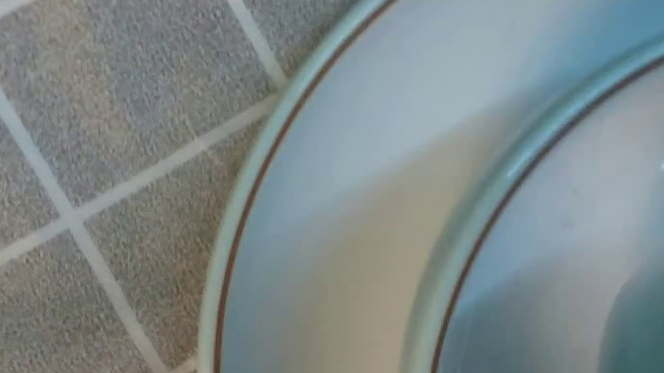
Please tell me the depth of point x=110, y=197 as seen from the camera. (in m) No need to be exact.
0.16 metres

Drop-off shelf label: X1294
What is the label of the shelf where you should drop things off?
Shelf X1294

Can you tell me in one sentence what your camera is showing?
It shows a close view of part of two pale, round dishes, one overlapping the other, resting on a speckled surface crossed by light lines.

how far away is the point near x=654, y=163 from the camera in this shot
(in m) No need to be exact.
0.17 metres

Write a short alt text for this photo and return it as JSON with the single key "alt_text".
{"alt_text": "Close-up of pale round dishes with pale green rims and thin brown lines, on a grey-brown surface with a light grid pattern"}

